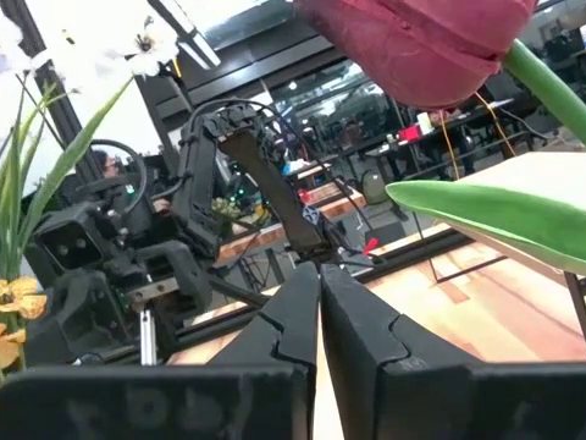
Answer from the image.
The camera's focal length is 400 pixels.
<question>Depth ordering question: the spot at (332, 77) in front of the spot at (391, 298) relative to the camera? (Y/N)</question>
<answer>N.</answer>
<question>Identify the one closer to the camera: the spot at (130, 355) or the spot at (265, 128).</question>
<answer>For the spot at (130, 355) versus the spot at (265, 128), closer to the camera is the spot at (265, 128).</answer>
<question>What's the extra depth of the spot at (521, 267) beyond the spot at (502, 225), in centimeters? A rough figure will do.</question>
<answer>From the camera, the spot at (521, 267) is more distant than the spot at (502, 225) by 49 cm.</answer>
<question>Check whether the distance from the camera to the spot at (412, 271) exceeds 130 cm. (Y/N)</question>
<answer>N.</answer>
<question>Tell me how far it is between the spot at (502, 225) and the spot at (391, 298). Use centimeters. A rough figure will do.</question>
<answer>Taking depth into account, the spot at (502, 225) and the spot at (391, 298) are 58 cm apart.</answer>
